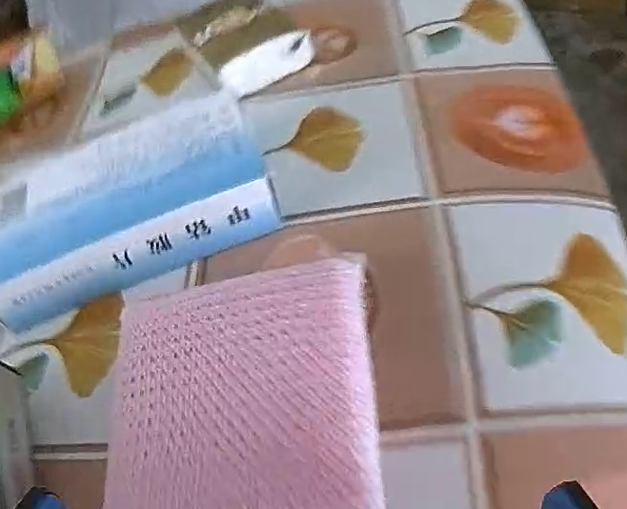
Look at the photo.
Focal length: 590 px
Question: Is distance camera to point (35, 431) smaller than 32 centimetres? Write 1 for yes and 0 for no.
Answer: 1

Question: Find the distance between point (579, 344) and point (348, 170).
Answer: 12.5 centimetres.

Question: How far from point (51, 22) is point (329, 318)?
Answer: 127.7 centimetres.

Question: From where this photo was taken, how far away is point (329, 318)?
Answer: 18.0 centimetres.

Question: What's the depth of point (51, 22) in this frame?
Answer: 116.5 centimetres.

